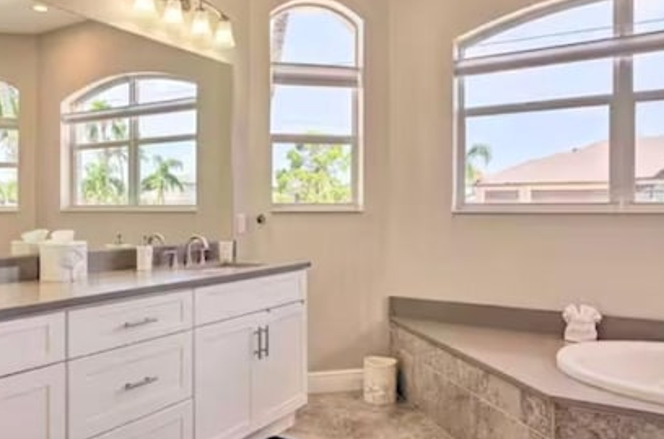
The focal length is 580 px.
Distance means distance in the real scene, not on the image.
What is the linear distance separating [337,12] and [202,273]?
7.15 ft

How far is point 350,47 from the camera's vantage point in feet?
12.9

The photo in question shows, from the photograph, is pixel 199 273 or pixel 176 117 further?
pixel 176 117

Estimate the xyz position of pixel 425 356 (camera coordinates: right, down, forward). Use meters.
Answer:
(0.54, 0.80, 3.50)

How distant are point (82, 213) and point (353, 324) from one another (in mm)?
1987

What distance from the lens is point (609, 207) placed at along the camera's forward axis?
132 inches

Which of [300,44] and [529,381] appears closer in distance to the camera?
[529,381]

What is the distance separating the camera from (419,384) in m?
3.56

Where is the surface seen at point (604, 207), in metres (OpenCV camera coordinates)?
(1.53, -0.08, 3.37)

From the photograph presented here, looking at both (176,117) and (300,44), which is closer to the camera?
(176,117)

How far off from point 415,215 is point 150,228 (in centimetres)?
177

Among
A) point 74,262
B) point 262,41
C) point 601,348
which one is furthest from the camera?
point 262,41

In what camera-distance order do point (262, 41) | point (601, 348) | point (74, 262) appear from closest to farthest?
point (74, 262), point (601, 348), point (262, 41)

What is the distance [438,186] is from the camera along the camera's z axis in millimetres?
3832

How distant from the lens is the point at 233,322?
267 cm

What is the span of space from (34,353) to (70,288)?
1.22 ft

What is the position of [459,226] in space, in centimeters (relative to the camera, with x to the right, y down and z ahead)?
(81, 4, 379)

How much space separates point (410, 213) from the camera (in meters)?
3.92

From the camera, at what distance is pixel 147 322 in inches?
86.0

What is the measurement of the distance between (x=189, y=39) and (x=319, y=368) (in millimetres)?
2206

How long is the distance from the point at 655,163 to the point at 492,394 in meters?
1.58

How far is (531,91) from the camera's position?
3.65 m

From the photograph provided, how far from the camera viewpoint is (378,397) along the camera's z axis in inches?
143
